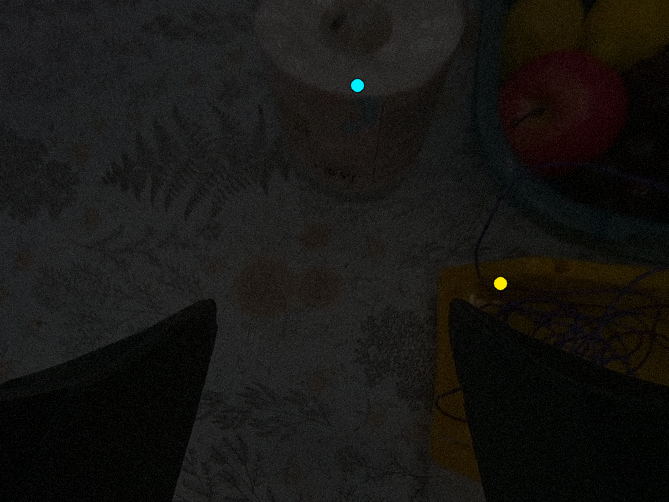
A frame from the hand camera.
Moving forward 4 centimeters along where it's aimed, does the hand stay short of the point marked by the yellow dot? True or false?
True.
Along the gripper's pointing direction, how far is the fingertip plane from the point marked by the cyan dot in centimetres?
11.6 centimeters.
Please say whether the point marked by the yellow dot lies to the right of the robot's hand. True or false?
True.
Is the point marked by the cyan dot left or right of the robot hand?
Right.
